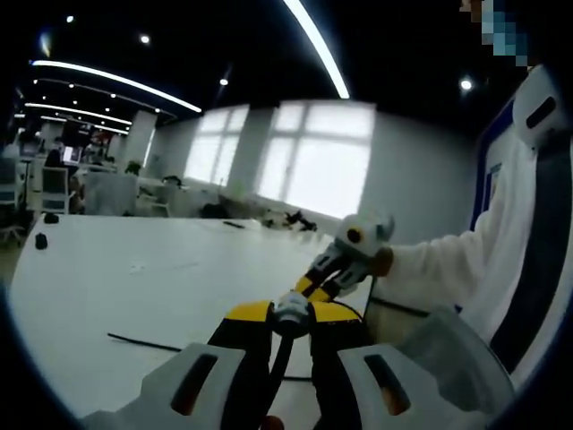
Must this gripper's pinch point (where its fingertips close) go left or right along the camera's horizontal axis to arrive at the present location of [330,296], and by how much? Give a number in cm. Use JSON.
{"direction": "right", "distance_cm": 5.4}

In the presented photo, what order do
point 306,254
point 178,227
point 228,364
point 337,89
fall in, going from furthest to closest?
point 337,89
point 306,254
point 178,227
point 228,364

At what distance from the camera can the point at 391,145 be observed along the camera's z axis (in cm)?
207.1

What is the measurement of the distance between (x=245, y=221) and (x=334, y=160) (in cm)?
150.0

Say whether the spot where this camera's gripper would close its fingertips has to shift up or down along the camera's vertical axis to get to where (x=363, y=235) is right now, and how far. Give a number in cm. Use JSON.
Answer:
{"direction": "up", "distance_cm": 3.2}

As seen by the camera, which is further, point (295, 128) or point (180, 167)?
point (180, 167)

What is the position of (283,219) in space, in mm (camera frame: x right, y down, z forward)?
(-54, 33, 1774)

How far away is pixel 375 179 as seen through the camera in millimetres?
2187

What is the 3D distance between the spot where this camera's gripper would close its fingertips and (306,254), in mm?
1026

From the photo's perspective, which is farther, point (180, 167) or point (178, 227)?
point (180, 167)

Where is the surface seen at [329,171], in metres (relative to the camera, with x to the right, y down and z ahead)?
(0.540, -0.606, 2.476)

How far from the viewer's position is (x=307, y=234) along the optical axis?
1.78 metres

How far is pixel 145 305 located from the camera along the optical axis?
12.18 inches

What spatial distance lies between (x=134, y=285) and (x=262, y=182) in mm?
2686

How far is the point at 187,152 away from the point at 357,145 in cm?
368.9

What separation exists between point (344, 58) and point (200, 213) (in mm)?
2435

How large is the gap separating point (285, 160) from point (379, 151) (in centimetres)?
137.1

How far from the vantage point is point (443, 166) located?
68.41 inches

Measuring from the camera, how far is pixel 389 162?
209.4 cm

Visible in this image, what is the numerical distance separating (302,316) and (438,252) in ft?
1.07

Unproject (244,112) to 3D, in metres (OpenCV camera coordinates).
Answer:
(-0.836, -1.964, 3.131)

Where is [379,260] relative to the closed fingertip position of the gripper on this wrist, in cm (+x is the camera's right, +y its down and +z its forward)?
(15.2, 1.7, 17.9)

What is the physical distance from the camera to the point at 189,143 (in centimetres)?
382.1

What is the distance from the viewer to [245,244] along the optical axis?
1016 mm

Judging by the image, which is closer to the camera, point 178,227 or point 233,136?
point 178,227

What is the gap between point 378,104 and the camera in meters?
2.11

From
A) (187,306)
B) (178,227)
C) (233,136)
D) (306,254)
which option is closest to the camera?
(187,306)
